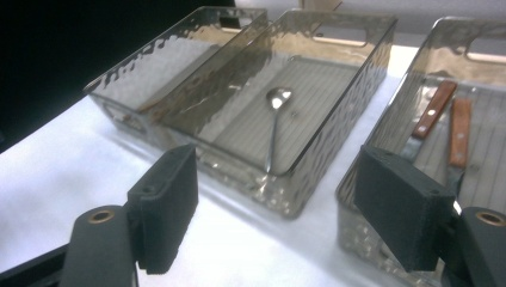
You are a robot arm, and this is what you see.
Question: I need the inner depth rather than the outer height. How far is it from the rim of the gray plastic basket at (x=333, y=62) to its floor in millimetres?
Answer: 75 millimeters

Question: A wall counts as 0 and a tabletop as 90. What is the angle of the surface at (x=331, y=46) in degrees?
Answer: 1 degree

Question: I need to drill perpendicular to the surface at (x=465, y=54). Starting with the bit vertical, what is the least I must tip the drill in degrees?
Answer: 90 degrees

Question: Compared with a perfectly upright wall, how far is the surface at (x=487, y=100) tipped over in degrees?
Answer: 89 degrees

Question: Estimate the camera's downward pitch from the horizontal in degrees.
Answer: 47 degrees

